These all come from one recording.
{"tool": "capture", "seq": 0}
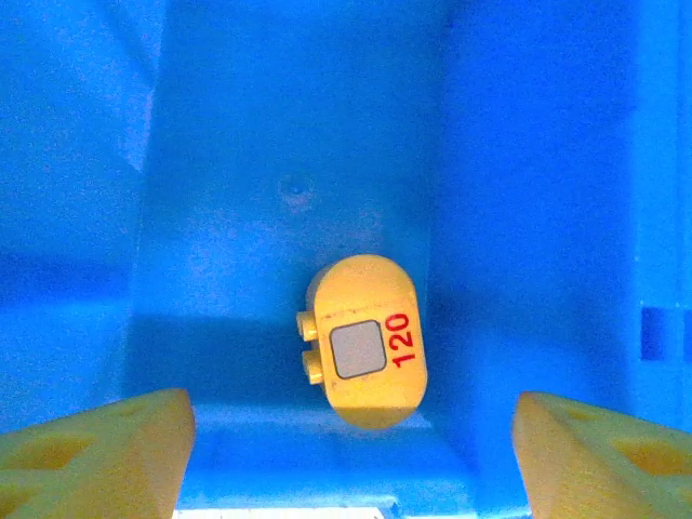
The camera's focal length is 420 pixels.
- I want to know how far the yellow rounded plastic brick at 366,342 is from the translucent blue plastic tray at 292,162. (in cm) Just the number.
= 8.3
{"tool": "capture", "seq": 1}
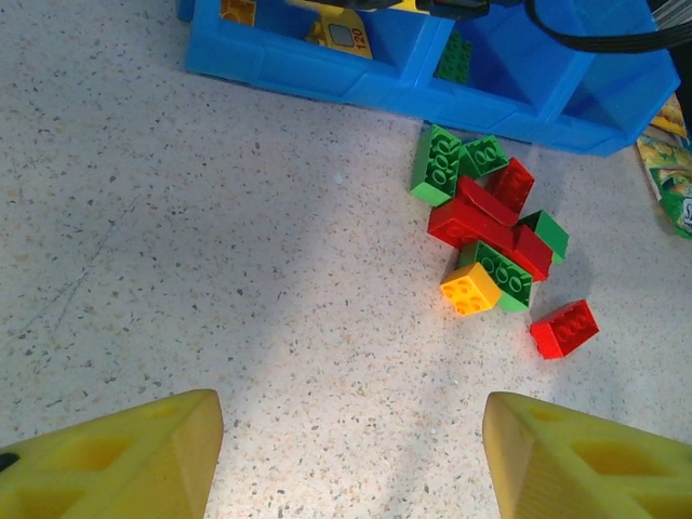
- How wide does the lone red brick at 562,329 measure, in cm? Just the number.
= 3.7
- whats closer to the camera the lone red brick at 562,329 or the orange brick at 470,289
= orange brick
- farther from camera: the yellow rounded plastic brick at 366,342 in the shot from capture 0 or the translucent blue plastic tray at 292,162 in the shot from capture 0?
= translucent blue plastic tray
